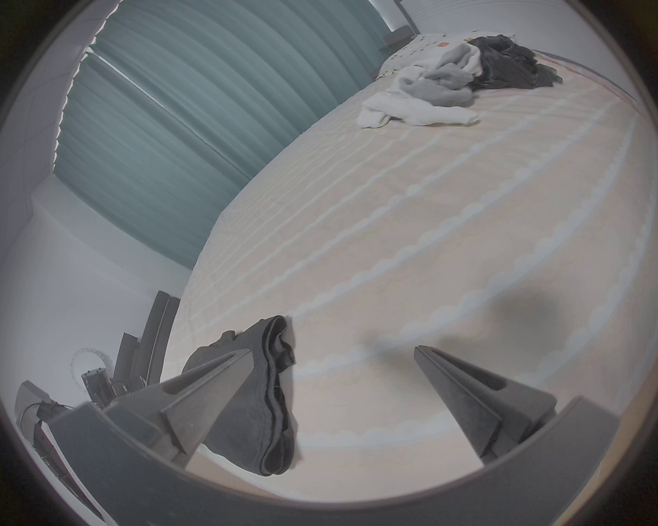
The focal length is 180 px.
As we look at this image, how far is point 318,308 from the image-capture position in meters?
0.21

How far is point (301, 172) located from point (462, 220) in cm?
48.7

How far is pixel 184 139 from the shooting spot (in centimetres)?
102.4

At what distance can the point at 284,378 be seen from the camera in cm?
19.0

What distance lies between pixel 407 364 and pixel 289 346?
0.14 m

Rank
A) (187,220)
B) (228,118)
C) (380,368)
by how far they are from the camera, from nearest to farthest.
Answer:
(380,368) → (228,118) → (187,220)

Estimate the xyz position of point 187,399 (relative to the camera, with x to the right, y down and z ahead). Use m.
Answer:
(-0.050, 0.047, 0.042)

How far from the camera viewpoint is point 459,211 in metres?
0.16

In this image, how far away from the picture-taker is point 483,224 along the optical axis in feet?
0.45

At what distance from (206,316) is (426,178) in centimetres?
59.7

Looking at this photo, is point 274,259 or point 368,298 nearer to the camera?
point 368,298

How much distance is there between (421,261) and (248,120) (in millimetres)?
1598

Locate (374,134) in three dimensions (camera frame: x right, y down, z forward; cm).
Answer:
(10.8, -30.2, 35.4)

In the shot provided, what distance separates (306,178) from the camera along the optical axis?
0.46 m

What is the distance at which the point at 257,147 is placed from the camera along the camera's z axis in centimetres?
125.0

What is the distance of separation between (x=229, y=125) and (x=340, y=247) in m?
1.56

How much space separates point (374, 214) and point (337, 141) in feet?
1.29

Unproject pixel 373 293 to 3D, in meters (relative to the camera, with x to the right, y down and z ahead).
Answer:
(0.046, 0.031, 0.180)

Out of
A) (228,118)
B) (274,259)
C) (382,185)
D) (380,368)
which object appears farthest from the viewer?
(228,118)

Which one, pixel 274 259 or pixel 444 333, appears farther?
pixel 274 259

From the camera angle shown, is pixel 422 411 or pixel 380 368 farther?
pixel 380 368

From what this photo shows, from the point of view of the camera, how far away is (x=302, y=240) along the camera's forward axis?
0.31 metres

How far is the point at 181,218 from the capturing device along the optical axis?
1.54 m
